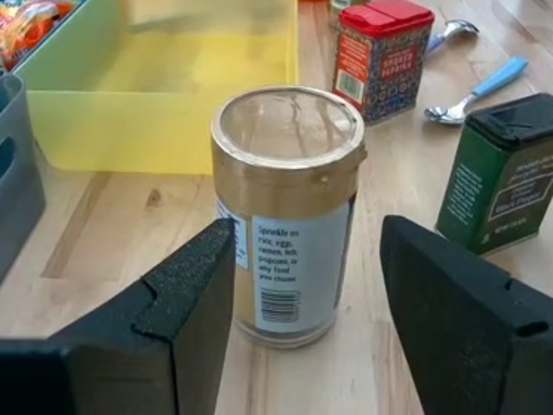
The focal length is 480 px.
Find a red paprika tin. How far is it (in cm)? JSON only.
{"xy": [384, 24], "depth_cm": 33.9}
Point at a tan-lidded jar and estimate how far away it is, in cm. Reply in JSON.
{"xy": [288, 148], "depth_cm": 17.4}
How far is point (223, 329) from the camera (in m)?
0.090
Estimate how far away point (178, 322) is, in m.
0.063
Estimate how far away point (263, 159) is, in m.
0.165
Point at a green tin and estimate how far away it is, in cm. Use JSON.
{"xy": [519, 140], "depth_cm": 22.5}
